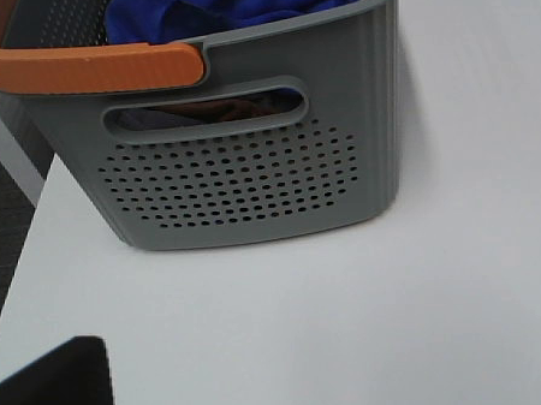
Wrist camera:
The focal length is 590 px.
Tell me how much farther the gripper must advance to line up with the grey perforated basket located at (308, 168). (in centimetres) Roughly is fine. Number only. 29
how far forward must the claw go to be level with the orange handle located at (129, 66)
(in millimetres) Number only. 218
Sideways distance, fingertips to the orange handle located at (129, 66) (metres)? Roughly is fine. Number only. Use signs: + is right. -0.11
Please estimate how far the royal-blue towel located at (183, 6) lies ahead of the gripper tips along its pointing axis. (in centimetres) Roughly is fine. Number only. 40
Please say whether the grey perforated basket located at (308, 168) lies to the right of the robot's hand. no
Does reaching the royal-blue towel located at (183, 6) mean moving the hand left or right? left
